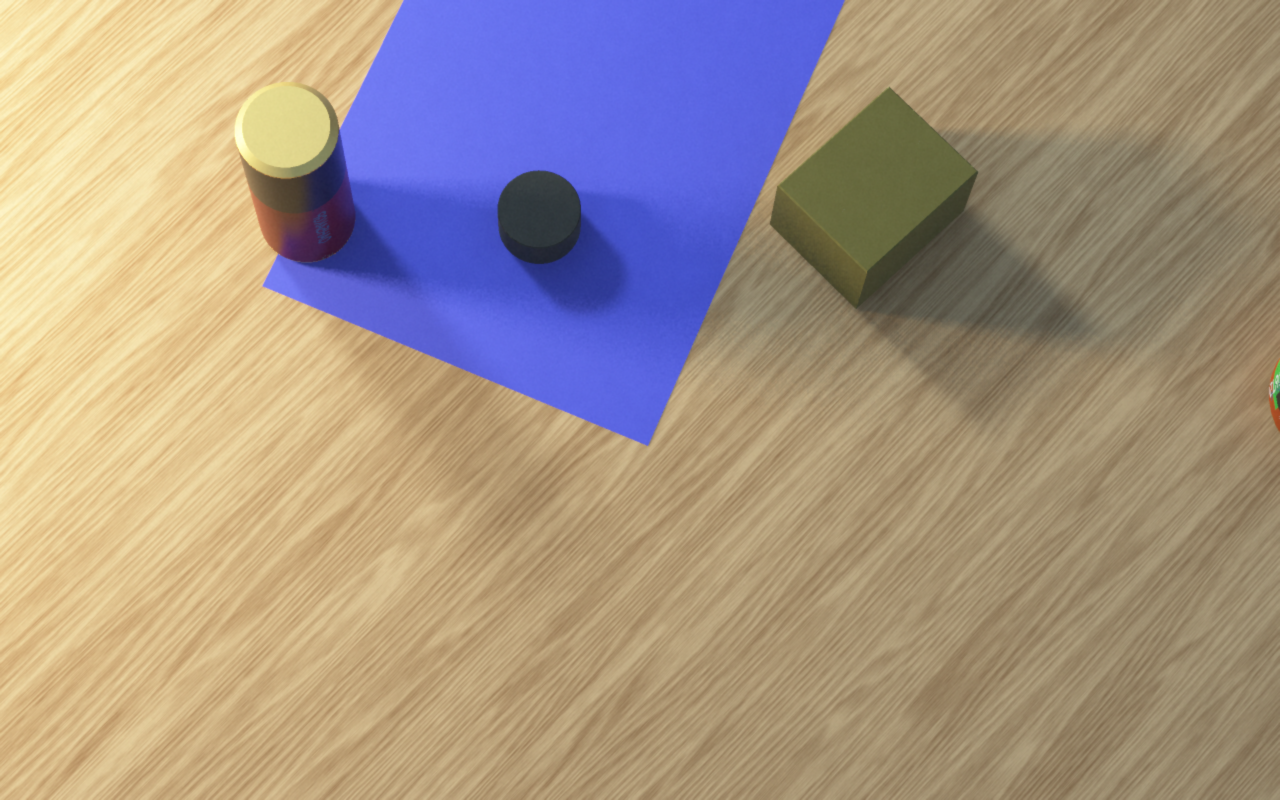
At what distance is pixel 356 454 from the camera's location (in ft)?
5.055

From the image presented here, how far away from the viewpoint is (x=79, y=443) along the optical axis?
1.538 meters

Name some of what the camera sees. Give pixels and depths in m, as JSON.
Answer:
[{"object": "can", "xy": [296, 171], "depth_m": 1.447}]

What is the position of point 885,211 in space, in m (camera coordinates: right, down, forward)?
(0.132, -0.101, 1.527)

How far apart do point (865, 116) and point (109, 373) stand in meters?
0.434

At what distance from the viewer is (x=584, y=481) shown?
1.540 metres

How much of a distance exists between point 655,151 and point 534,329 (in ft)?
0.411

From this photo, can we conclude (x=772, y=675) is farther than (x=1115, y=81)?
No

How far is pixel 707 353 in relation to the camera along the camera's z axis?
1.563m

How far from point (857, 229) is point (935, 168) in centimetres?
5.6

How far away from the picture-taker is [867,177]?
1532mm

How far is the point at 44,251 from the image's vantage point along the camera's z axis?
5.153ft

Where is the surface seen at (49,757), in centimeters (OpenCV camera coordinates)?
(-30.9, 18.7, 148.8)

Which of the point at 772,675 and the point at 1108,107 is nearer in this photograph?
the point at 772,675

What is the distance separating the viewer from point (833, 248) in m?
1.531

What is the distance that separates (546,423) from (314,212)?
6.75 inches

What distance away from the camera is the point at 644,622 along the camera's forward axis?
4.979 feet
